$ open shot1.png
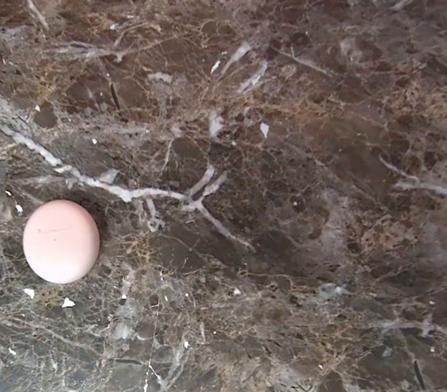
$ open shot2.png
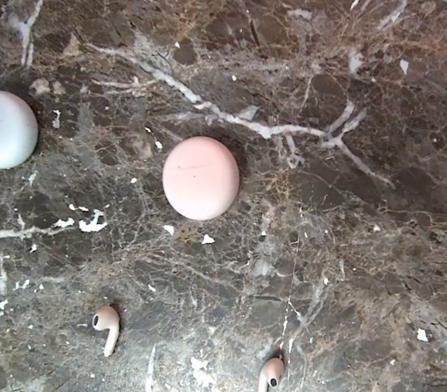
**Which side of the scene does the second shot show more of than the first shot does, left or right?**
Left.

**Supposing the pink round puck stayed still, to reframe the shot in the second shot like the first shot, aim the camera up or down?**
Up.

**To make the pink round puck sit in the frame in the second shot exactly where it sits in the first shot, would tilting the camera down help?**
No.

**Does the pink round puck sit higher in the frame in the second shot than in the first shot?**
Yes.

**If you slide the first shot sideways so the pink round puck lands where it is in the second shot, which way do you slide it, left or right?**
Right.

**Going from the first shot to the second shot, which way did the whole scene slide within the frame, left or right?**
Right.

